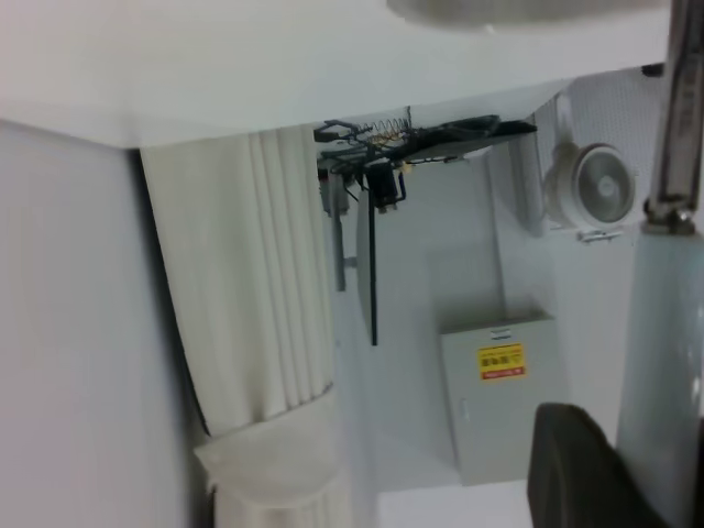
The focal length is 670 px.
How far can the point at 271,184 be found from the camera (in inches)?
29.11

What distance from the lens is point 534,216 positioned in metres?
2.934

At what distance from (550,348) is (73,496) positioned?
2836 millimetres

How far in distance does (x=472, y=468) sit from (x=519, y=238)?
1120mm

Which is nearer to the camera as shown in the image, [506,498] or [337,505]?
[337,505]

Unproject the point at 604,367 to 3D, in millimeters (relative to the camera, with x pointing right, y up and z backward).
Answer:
(1189, -452, -3107)

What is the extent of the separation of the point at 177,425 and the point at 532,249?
254.3 cm

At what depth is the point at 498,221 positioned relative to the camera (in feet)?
10.032

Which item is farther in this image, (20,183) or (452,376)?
(452,376)

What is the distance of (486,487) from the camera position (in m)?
3.232

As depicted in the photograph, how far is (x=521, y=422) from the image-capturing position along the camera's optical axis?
316.0 centimetres

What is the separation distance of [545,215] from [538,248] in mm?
293

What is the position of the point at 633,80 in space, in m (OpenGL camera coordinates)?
(1.114, 0.736, -2.626)

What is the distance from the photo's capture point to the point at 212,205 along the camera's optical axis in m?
0.714

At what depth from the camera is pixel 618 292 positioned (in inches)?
120.21

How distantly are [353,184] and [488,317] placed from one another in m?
1.304

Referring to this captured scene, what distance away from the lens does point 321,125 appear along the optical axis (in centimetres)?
126.8

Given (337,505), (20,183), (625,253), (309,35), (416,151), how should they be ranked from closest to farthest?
(309,35), (20,183), (337,505), (416,151), (625,253)

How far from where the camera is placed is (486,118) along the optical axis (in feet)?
4.815

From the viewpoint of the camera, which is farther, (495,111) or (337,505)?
(495,111)

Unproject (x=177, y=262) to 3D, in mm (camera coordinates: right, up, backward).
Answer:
(-182, 8, -723)

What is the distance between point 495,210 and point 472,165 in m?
0.232

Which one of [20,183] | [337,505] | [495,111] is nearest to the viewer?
[20,183]
